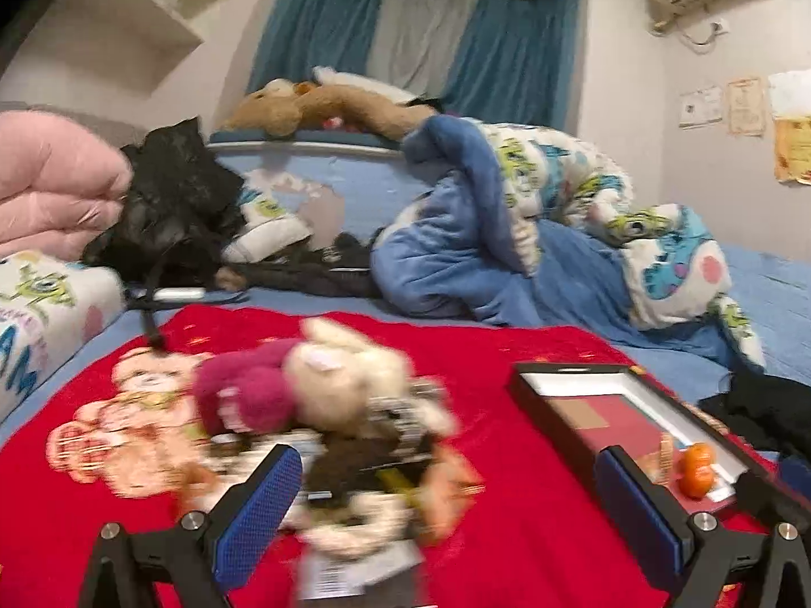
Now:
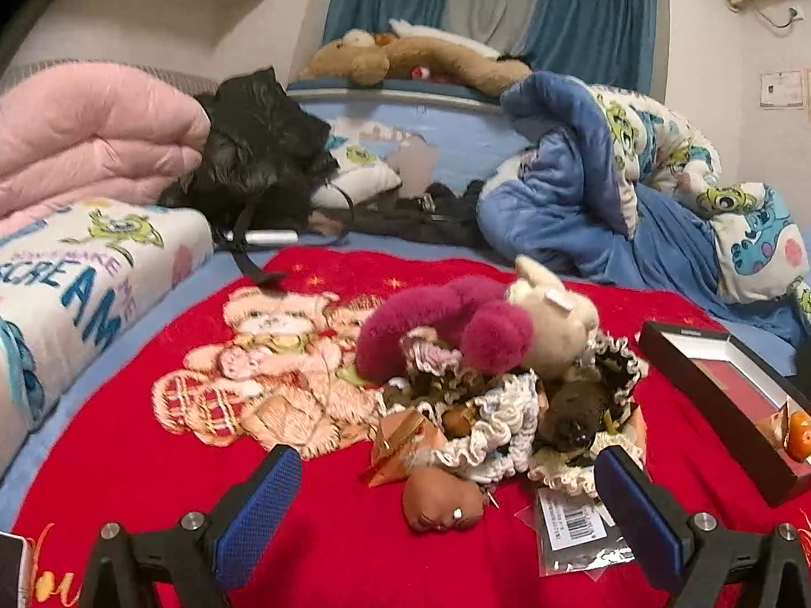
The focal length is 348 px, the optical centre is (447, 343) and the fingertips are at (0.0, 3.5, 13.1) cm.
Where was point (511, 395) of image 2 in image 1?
[256, 453]
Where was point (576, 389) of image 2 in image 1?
[351, 448]
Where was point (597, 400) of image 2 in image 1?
[371, 459]
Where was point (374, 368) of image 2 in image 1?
[206, 424]
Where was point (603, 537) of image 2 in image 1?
[357, 594]
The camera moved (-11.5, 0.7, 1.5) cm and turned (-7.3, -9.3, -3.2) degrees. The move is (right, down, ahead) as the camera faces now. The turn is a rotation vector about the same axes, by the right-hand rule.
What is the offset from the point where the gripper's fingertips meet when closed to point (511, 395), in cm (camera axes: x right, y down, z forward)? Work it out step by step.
Match in image 1: (256, 453)
Lens distortion: too large to triangulate
Depth ≈ 17.7 cm
Right of the camera = (x − centre x) × depth / focal length = (511 − 447) × 17.7 / 348 = 3.3 cm
Down from the camera = (y − centre y) × depth / focal length = (395 − 343) × 17.7 / 348 = 2.6 cm
From the fingertips = (right, down, depth) − fingertips = (3.3, 2.6, 17.7) − (0.0, 3.5, 13.1) = (3.3, -0.9, 4.6) cm
Would the fingertips close on that exact spot? no
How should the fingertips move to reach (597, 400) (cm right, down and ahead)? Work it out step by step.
Match in image 1: (371, 459)
Lens distortion: too large to triangulate
Depth ≈ 20.5 cm
Right of the camera ≈ 9.6 cm
Down from the camera ≈ 3.6 cm
From the fingertips = (right, down, depth) − fingertips = (9.6, 3.6, 20.5) − (0.0, 3.5, 13.1) = (9.6, 0.1, 7.4) cm
Would the fingertips close on that exact spot? no
